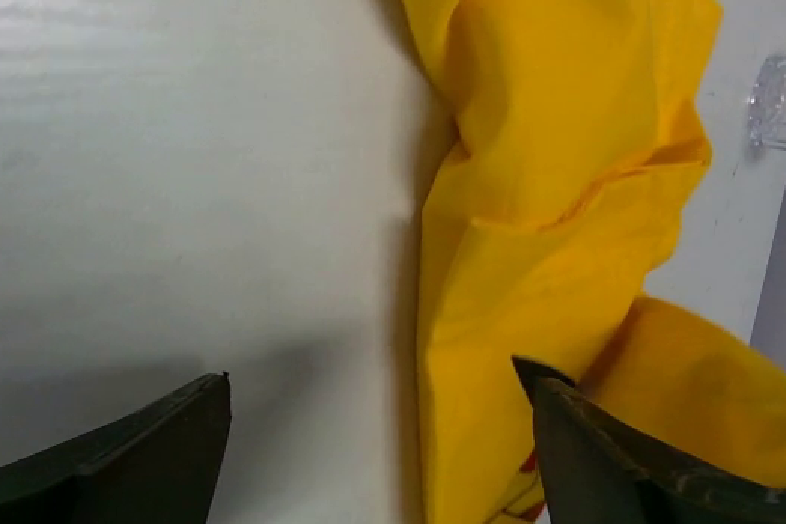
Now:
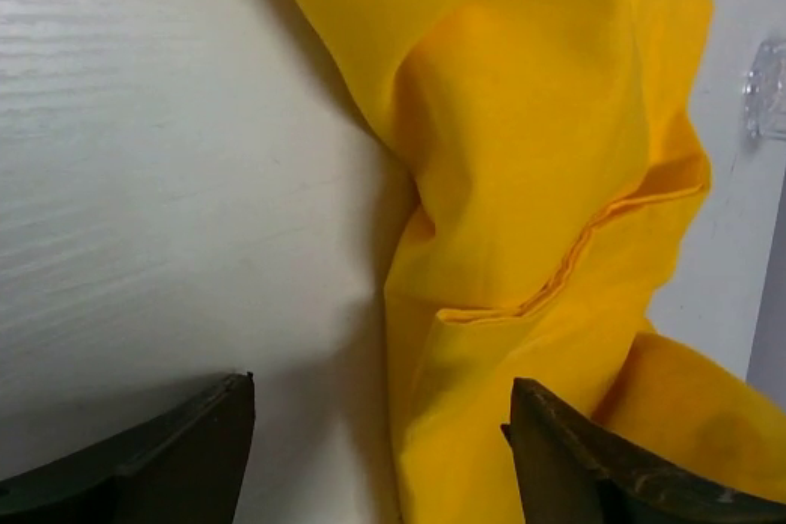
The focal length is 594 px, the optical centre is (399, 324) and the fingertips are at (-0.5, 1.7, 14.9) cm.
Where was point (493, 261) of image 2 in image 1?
[519, 182]
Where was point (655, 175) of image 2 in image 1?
[662, 153]
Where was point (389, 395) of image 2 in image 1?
[419, 293]
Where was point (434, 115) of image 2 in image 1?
[480, 54]
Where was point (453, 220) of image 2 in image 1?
[489, 143]
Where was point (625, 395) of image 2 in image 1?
[626, 345]
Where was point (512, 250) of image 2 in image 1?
[536, 176]
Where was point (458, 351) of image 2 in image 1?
[486, 256]
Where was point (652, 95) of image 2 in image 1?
[663, 82]
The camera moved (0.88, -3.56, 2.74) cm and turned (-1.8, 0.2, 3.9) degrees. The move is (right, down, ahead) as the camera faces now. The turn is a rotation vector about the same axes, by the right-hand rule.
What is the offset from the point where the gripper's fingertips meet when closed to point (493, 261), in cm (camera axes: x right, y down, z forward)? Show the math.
In image 1: (519, 182)
Lens distortion: small
With the camera's turn undone = (519, 182) rotated by (1.8, -0.2, -3.9) degrees = (507, 154)
Shift in y = 154 − 261 = -107 px
Pixels from centre = 154 − 324 = -170 px
Depth = (focal length × move down − pixels from centre × move ahead) / shift = (594 × (-3.56) − (-170) × 2.74) / (-107) = (-2114.64 − (-465.8)) / (-107) = -1648.84 / (-107) = 15.4 cm
Right of the camera = (x − centre x) × depth / focal length = (493 − 399) × 15.4 / 594 = 2.4 cm
Down from the camera = (y − centre y) × depth / focal length = (261 − 324) × 15.4 / 594 = -1.6 cm
Offset = (right, down, depth) − fingertips = (2.4, -1.6, 15.4) − (-0.5, 1.7, 14.9) = (2.9, -3.3, 0.5) cm
If I closed now, would that point be between the fingertips? no
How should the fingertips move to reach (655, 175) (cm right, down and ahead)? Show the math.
In image 1: (662, 153)
Lens distortion: small
With the camera's turn undone = (662, 153) rotated by (1.8, -0.2, -3.9) degrees = (649, 115)
Shift in y = 115 − 175 = -60 px
Pixels from centre = 115 − 324 = -209 px
Depth = (focal length × move down − pixels from centre × move ahead) / shift = (594 × (-3.56) − (-209) × 2.74) / (-60) = (-2114.64 − (-572.66)) / (-60) = -1541.98 / (-60) = 25.7 cm
Right of the camera = (x − centre x) × depth / focal length = (655 − 399) × 25.7 / 594 = 11.1 cm
Down from the camera = (y − centre y) × depth / focal length = (175 − 324) × 25.7 / 594 = -6.4 cm
Offset = (right, down, depth) − fingertips = (11.1, -6.4, 25.7) − (-0.5, 1.7, 14.9) = (11.6, -8.1, 10.8) cm
If I closed now, would that point be between the fingertips? no
